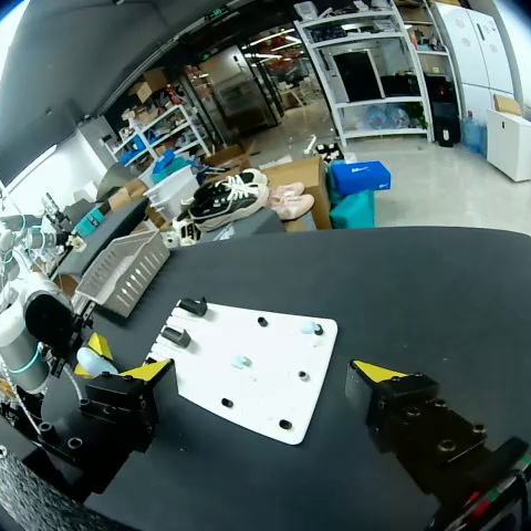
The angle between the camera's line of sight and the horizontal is 40°.
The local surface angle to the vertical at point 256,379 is 90°.
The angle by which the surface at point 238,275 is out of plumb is 90°.
